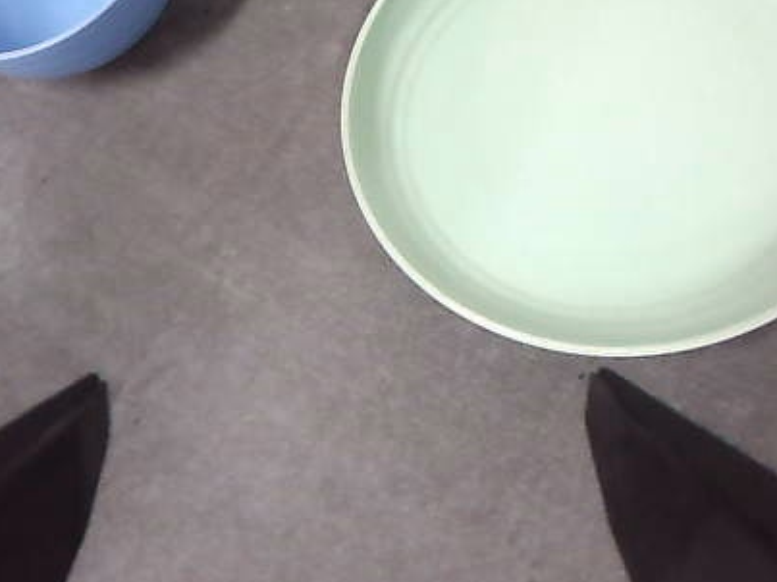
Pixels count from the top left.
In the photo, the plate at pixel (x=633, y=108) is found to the right of the gripper.
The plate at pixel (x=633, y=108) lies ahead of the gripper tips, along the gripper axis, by 8.7 in.
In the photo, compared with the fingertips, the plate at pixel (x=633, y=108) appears higher.
